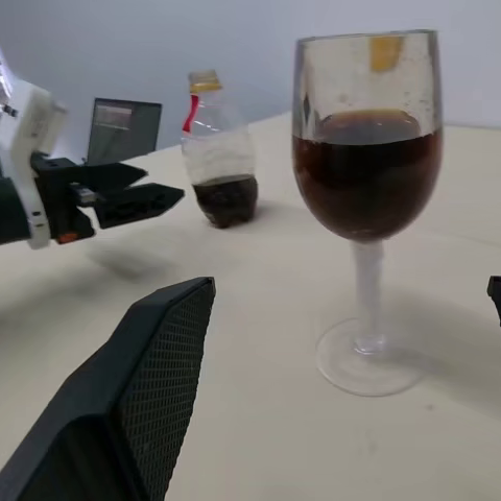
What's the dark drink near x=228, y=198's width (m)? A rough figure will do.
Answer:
About 0.06m
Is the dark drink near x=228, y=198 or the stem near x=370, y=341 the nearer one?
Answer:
The stem
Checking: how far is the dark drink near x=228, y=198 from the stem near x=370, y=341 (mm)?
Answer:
About 225mm
